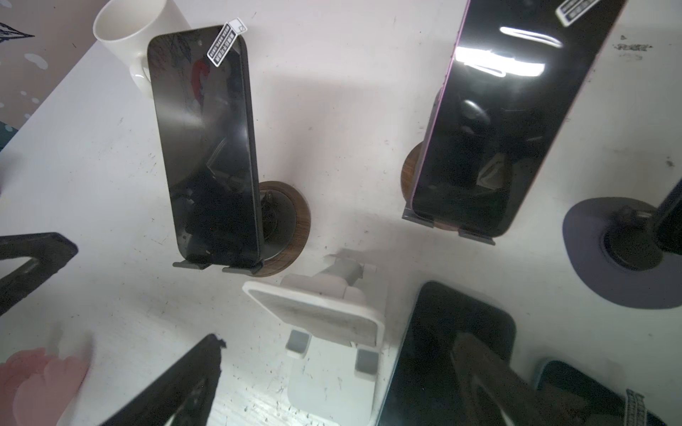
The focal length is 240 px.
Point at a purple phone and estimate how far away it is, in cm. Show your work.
Position in the image: (509, 121)
Edges: (443, 85), (561, 123)
Apparent size = sqrt((561 - 443)**2 + (123 - 85)**2) = 124 px
Actual size ~ 7.1 cm
Depth = focal length * actual size / apparent size = 240 * 7.1 / 124 = 13.7 cm
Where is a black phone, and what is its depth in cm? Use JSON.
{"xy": [206, 147], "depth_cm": 16.2}
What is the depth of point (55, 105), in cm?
38.2
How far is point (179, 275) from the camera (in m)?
0.245
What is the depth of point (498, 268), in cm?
19.8
